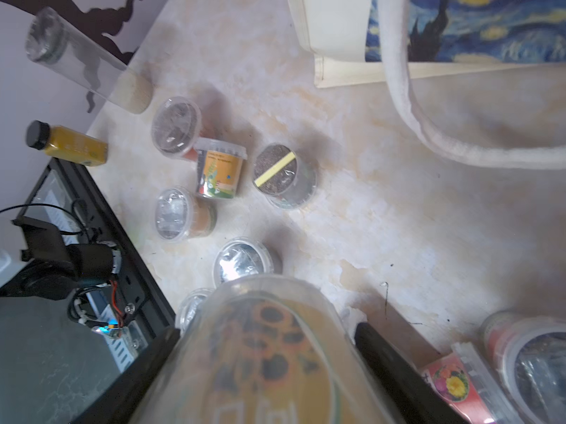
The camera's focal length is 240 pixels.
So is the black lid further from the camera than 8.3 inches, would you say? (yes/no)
yes
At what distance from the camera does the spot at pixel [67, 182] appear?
18.7 inches
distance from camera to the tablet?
tablet not found
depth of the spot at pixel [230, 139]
14.1 inches
